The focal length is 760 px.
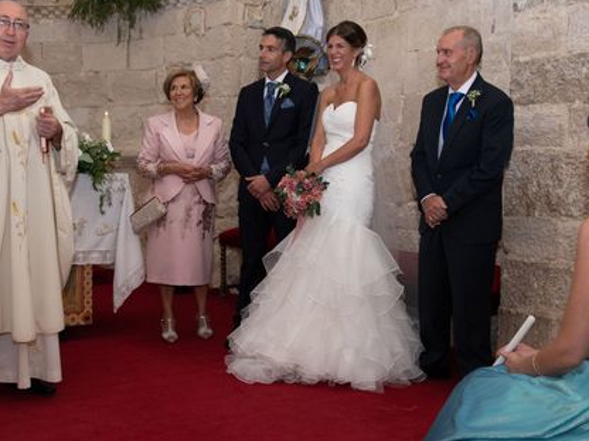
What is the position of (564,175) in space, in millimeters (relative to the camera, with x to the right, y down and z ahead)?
(1391, -230, 3932)

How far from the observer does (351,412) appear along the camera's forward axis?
3605mm

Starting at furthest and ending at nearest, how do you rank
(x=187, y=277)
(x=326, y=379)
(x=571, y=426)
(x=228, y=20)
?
(x=228, y=20), (x=187, y=277), (x=326, y=379), (x=571, y=426)

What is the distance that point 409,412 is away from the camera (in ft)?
12.0

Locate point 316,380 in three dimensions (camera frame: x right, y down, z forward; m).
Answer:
(0.11, 0.84, 3.98)

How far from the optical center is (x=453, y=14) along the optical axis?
538 cm

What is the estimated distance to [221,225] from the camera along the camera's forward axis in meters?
7.28

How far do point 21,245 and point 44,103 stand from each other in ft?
2.59

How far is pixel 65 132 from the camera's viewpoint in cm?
383

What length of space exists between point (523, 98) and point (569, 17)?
0.47 meters

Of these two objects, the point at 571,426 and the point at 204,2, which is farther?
the point at 204,2

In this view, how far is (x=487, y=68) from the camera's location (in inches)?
203

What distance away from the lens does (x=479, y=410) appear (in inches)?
83.7

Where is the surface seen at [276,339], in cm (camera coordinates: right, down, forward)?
(-10, 65, 412)

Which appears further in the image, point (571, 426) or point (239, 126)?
point (239, 126)

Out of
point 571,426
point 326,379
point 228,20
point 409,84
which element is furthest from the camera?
point 228,20

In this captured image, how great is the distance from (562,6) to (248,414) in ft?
8.43

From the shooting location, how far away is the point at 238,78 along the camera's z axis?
715 cm

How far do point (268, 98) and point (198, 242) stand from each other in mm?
1052

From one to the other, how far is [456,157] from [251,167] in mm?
1459

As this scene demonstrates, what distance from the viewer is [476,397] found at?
2193mm

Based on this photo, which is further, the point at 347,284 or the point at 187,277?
the point at 187,277

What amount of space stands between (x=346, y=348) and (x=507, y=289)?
0.99 meters
